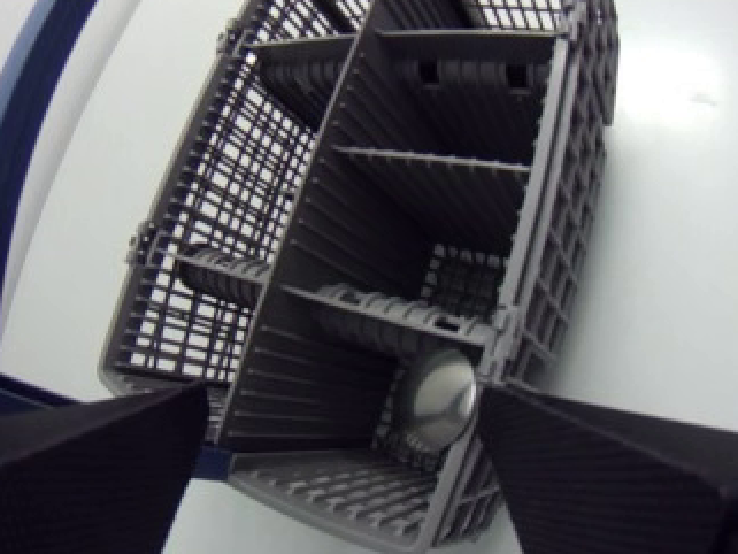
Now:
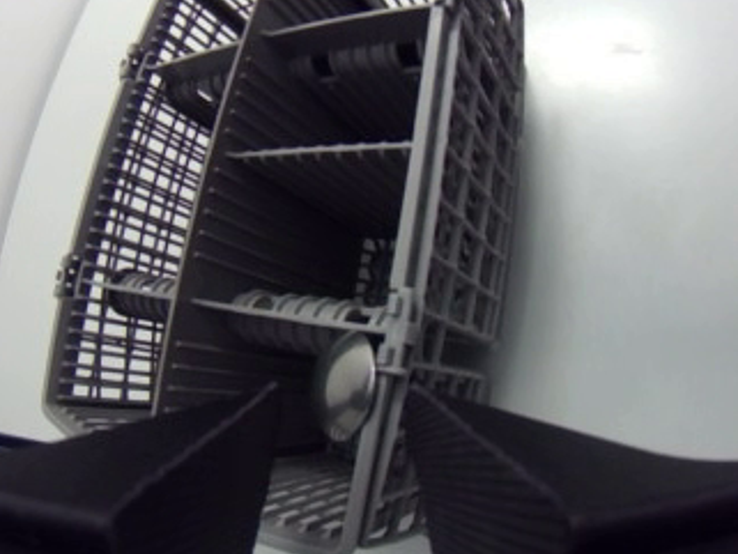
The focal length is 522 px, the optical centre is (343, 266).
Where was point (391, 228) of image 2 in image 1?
[468, 239]
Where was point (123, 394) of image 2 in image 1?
[177, 367]
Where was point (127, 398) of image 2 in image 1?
[181, 372]
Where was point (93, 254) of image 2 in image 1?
[170, 224]
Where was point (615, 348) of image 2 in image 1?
[659, 382]
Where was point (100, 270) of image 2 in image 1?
[174, 241]
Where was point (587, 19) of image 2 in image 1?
[669, 63]
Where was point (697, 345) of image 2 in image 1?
[734, 390]
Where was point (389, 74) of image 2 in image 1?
[495, 92]
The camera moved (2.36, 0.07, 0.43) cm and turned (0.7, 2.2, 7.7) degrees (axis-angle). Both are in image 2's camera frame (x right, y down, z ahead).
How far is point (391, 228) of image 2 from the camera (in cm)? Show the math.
In image 1: (468, 239)
Lens distortion: small
With the camera's turn undone = (468, 239) rotated by (-0.7, -2.2, -7.7) degrees = (443, 231)
Parallax in x = 443 − 391 = 52 px
Pixels from centre = 443 − 343 = 100 px
Depth = (focal length × move right − pixels from centre × move ahead) ÷ parallax = (522 × 2.36 − 100 × 0.43) ÷ 52 = (1231.92 − 43) ÷ 52 = 1188.92 ÷ 52 = 22.9 cm
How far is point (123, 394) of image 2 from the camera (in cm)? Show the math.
In image 1: (177, 367)
Lens distortion: too large to triangulate
Estimated depth ≈ 21.6 cm
